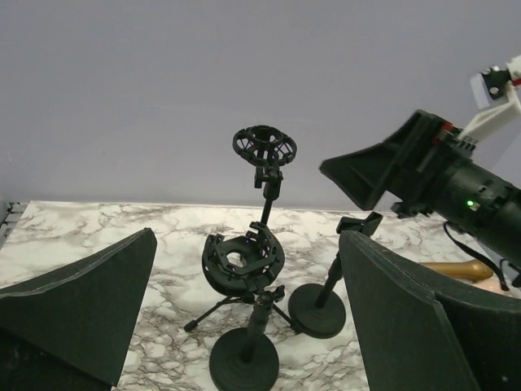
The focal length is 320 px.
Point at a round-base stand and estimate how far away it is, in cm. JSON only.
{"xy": [232, 374], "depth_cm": 47.1}
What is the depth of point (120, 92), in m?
0.584
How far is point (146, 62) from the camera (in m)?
0.559
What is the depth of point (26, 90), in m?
0.554
